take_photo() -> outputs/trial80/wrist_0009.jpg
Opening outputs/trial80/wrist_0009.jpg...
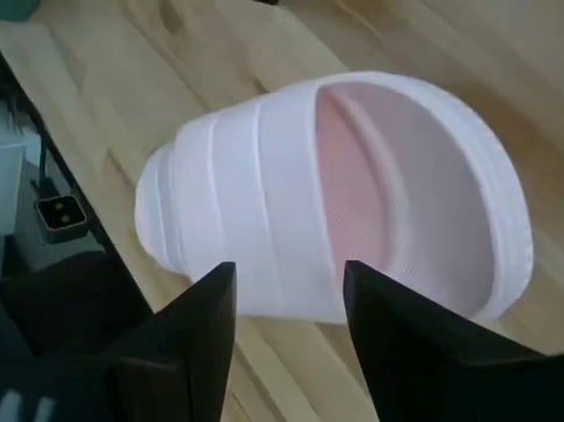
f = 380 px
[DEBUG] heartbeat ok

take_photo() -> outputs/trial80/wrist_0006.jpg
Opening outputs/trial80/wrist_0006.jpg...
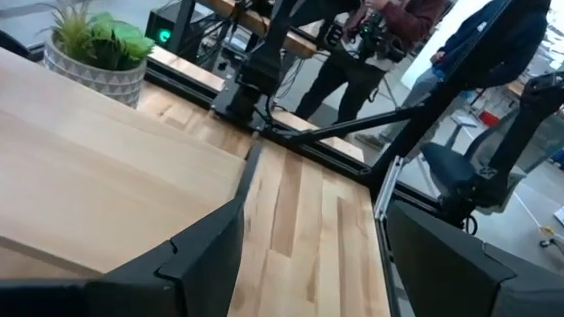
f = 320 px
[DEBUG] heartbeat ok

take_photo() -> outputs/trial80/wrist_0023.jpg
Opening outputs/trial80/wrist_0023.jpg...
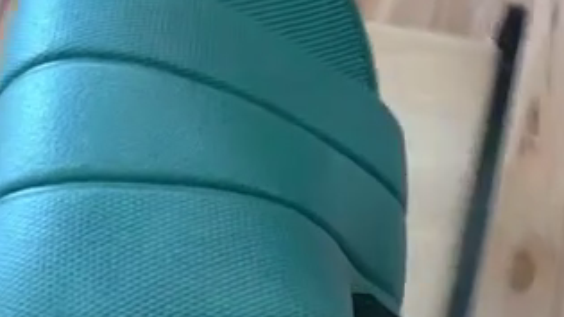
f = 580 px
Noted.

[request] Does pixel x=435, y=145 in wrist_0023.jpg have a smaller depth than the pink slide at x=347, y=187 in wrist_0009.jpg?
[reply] No
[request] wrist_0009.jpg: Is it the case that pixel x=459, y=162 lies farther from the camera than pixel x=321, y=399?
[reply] No
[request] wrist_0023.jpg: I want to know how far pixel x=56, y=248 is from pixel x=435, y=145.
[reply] 26.2cm
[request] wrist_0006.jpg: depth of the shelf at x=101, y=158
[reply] 30.4cm
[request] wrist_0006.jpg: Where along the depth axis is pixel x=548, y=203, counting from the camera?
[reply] 476.8cm
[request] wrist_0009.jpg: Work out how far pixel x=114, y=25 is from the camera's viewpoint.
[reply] 33.2cm
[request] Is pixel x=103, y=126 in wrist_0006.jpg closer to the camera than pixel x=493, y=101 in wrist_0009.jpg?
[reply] No
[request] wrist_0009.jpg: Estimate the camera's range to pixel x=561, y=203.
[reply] 16.8cm
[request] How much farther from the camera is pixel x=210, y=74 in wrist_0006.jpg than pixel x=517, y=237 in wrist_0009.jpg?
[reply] 76.8cm
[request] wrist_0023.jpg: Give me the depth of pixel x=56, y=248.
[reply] 7.7cm
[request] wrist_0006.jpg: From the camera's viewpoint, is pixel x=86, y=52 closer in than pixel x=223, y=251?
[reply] No
